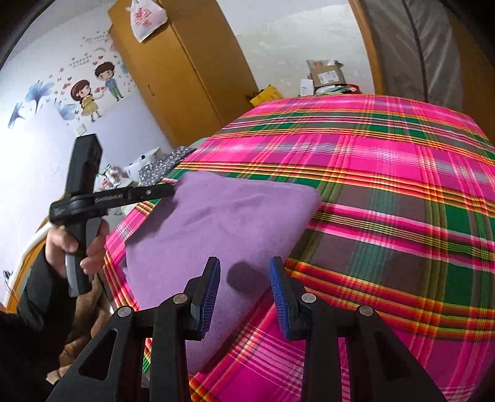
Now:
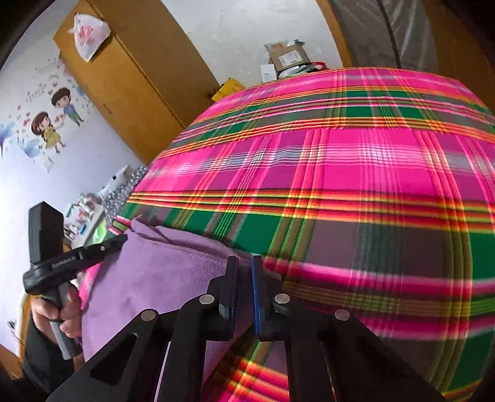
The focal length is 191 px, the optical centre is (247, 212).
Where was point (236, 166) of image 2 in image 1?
[287, 151]
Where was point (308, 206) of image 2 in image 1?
[338, 176]
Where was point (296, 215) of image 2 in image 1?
[331, 180]
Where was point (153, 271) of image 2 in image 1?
[231, 196]
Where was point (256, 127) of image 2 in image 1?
[301, 127]
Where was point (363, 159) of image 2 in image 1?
[377, 157]
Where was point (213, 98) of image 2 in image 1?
[251, 101]
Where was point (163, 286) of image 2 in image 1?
[241, 203]
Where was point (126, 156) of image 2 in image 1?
[159, 139]
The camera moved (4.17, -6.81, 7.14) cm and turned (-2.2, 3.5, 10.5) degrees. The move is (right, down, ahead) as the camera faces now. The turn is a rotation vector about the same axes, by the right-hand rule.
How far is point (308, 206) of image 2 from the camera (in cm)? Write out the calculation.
In image 1: (338, 176)
Lens distortion: too large to triangulate
Depth ≈ 15.4 cm
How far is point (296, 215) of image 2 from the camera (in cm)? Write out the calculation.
In image 1: (331, 180)
Lens distortion: too large to triangulate
Depth ≈ 15.3 cm
